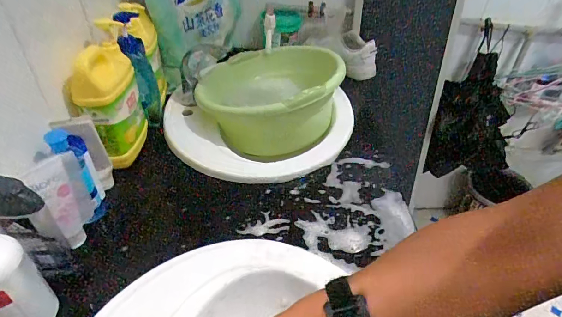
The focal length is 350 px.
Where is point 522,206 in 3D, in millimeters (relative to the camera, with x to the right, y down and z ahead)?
(192, 38, 279)

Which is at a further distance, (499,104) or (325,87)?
(499,104)

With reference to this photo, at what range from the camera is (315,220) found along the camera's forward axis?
60.0cm

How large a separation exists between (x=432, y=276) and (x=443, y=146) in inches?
44.54

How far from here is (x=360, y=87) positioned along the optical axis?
3.425 ft

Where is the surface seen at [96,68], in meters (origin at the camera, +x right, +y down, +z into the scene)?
(-0.313, -0.153, 0.593)

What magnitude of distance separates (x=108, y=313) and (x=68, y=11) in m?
0.521

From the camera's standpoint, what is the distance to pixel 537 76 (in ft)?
3.702

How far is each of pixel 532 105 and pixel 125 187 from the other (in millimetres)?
1243

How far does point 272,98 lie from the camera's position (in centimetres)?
100.5

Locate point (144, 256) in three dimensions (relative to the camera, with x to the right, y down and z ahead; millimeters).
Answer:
(-214, 153, 547)

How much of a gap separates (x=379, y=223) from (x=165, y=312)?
0.359 meters

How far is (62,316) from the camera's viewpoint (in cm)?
47.4

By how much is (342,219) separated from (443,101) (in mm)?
805

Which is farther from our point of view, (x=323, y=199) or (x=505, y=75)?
(x=505, y=75)

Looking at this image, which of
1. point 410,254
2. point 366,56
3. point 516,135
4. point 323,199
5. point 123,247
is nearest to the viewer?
point 410,254

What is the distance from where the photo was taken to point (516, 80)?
3.767ft

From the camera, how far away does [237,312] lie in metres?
0.518

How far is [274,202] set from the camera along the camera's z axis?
0.625 meters

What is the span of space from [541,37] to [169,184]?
3.885 feet

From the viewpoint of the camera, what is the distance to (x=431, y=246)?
0.300 m

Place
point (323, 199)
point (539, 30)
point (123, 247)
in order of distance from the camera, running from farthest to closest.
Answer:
point (539, 30), point (323, 199), point (123, 247)

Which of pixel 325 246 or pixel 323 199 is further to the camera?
pixel 323 199
